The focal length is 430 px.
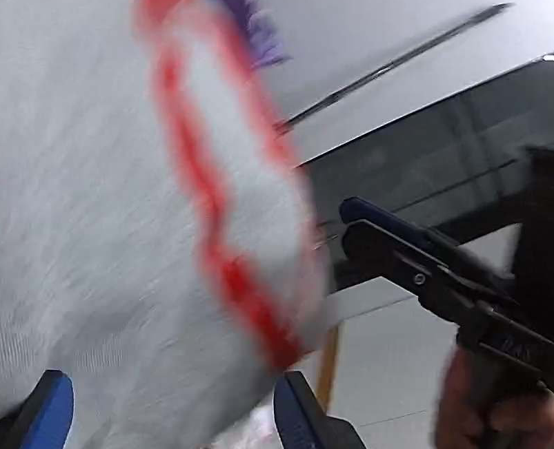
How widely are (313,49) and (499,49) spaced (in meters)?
0.559

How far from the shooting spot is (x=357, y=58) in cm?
114.5

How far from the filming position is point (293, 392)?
0.339 ft

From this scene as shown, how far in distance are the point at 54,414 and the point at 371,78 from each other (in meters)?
1.214

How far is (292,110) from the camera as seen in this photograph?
4.067ft

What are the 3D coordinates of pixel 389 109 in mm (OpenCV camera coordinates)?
(341, -339, 1201)

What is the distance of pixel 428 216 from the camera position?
2017 millimetres

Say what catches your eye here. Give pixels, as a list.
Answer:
- folded grey sweatshirt [69, 218]

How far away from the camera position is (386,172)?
195.2 centimetres

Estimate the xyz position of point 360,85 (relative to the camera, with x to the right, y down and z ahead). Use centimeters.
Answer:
(25.3, -39.7, 117.1)

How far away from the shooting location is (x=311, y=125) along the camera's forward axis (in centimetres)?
126.1

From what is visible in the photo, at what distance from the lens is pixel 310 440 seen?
0.274 ft

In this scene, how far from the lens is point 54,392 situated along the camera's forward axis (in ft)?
0.274
